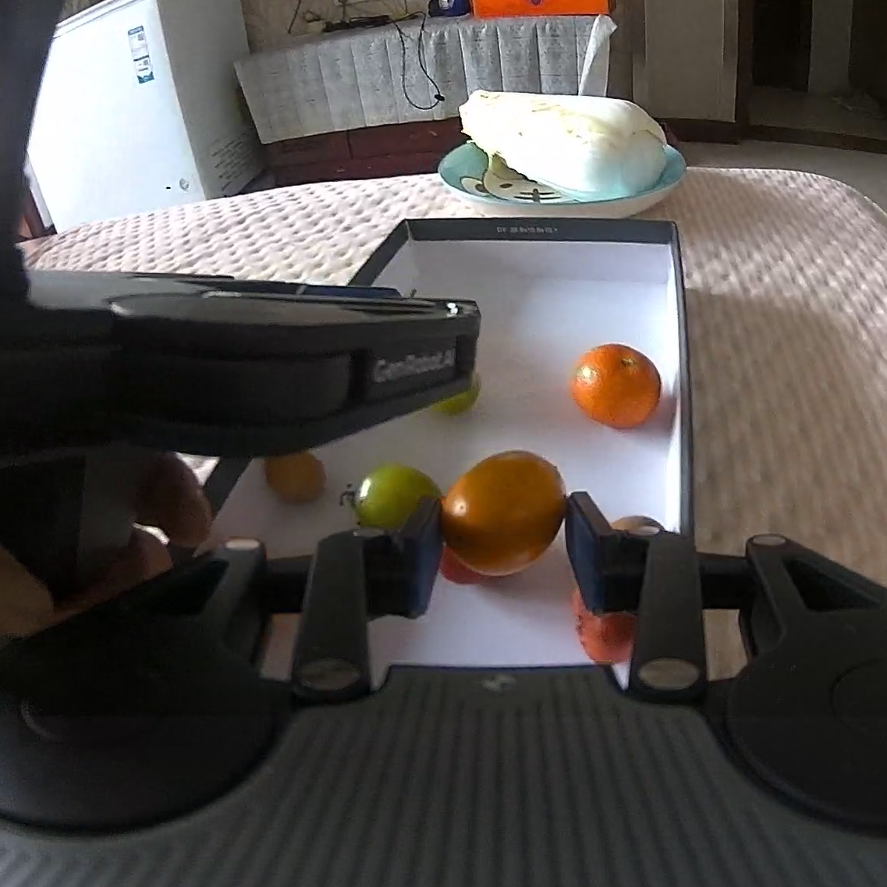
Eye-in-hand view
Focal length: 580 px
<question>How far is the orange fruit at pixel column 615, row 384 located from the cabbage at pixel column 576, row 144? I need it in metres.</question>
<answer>Approx. 0.234 metres.</answer>
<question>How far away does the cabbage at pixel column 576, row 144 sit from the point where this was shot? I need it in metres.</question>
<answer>Approx. 0.404 metres.</answer>
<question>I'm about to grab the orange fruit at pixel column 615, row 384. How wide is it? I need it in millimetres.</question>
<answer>Approx. 40 millimetres.</answer>
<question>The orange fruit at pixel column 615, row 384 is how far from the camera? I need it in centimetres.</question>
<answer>Approx. 24.5 centimetres.</answer>
